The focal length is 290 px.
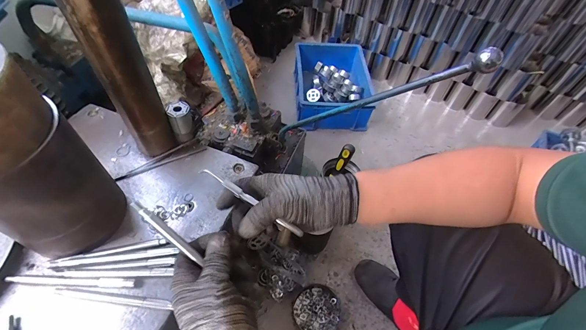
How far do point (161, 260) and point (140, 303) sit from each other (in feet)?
0.18

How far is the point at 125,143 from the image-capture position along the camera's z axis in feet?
1.75

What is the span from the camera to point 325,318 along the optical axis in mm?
771

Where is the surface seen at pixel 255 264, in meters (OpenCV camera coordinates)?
(-0.103, 0.271, 0.803)

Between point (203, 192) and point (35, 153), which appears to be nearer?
point (35, 153)

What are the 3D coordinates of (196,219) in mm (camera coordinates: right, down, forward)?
(-148, 84, 452)

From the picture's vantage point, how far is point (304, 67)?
4.537 feet

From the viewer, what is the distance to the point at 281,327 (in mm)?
753

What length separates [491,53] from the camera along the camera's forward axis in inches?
13.22

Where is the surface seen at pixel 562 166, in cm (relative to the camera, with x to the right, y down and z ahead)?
(28.8, 0.2, 31.3)

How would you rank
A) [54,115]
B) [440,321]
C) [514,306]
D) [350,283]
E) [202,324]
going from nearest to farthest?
[202,324] < [54,115] < [514,306] < [440,321] < [350,283]

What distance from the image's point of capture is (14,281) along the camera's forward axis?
1.238 feet

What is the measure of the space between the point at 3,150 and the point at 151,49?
0.47 metres

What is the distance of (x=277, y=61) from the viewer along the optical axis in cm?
148.4

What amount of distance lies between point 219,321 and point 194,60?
64.5 cm

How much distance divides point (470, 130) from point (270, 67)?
3.080 ft

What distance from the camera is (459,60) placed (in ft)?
3.80

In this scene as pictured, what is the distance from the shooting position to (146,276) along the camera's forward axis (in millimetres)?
390

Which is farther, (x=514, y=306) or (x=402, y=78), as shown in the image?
(x=402, y=78)

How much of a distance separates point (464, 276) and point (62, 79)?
35.70 inches

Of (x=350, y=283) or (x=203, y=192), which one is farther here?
(x=350, y=283)

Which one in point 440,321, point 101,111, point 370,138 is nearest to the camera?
point 440,321

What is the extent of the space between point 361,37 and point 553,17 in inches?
27.82
